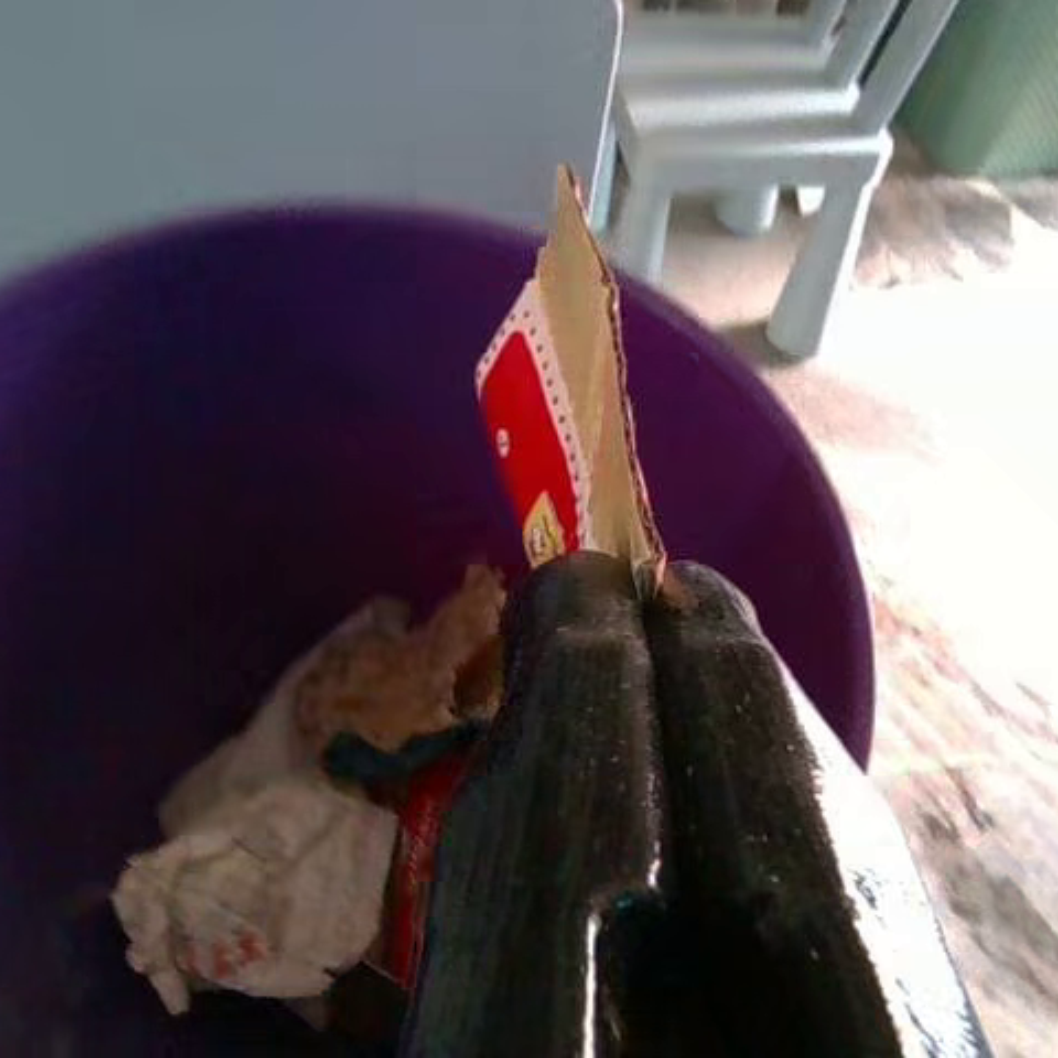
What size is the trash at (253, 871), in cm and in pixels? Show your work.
True size ≈ 8.7 cm
Opposite edges: (226, 804), (305, 995)
Size in pixels = √((305 − 226)² + (995 − 804)²) = 207 px
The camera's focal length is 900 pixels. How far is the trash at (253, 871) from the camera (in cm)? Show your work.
Depth = focal length × true size ÷ size in pixels = 900 × 8.7 ÷ 207 = 37.8 cm
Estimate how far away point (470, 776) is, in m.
0.066
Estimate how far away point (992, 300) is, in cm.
127.2
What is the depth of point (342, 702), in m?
0.419
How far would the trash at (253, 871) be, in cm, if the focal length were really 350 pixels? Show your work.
Depth = focal length × true size ÷ size in pixels = 350 × 8.7 ÷ 207 = 14.7 cm
